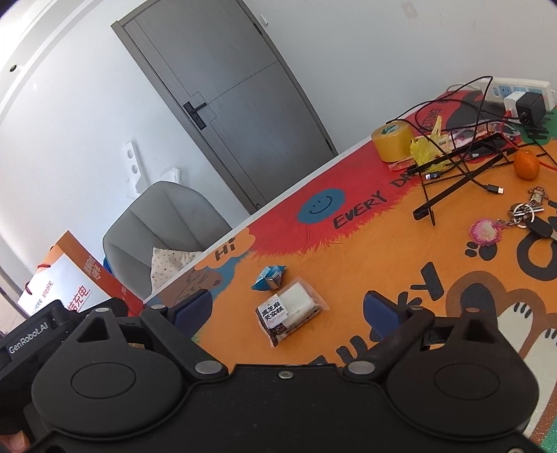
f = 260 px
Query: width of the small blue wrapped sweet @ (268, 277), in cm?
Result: 3.2 cm
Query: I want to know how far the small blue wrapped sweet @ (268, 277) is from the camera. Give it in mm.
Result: 336 mm
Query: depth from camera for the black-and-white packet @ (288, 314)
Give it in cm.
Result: 27.9 cm
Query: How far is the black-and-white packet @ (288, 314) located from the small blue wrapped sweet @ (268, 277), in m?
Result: 0.069 m
